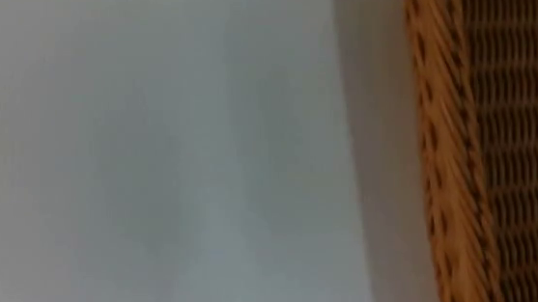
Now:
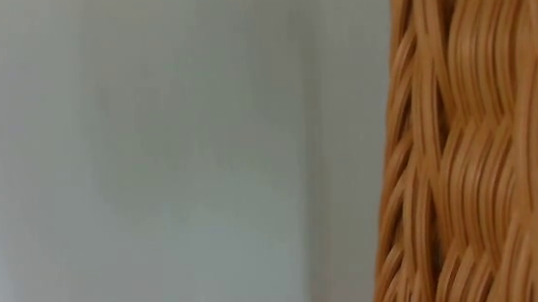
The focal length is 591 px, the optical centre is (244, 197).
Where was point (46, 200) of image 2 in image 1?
[122, 209]
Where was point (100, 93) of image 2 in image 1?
[160, 135]
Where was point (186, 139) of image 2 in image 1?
[222, 167]
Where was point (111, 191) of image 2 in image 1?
[167, 204]
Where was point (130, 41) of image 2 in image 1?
[181, 99]
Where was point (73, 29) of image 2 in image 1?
[142, 93]
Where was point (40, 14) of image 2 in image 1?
[120, 85]
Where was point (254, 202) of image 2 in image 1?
[277, 216]
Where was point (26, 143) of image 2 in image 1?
[109, 170]
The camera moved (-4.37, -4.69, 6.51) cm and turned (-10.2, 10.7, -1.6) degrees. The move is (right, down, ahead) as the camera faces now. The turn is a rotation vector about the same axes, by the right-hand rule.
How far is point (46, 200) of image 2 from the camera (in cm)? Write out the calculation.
In image 1: (122, 209)
Lens distortion: small
Corrected for the turn = (122, 209) rotated by (10.2, -10.7, 1.6) degrees = (-1, 95)
Disparity in y = 95 - 200 = -105 px
Pixels from centre = 95 - 197 = -102 px
Depth = (focal length * move down - pixels from centre * move ahead) / disparity = (591 * (-4.69) - (-102) * 6.51) / (-105) = (-2771.79 - (-664.02)) / (-105) = -2107.77 / (-105) = 20.1 cm
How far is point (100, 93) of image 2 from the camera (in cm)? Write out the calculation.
In image 1: (160, 135)
Lens distortion: small
Corrected for the turn = (160, 135) rotated by (10.2, -10.7, 1.6) degrees = (41, 15)
Disparity in y = 15 - 93 = -78 px
Pixels from centre = 15 - 197 = -182 px
Depth = (focal length * move down - pixels from centre * move ahead) / disparity = (591 * (-4.69) - (-182) * 6.51) / (-78) = (-2771.79 - (-1184.82)) / (-78) = -1586.97 / (-78) = 20.3 cm
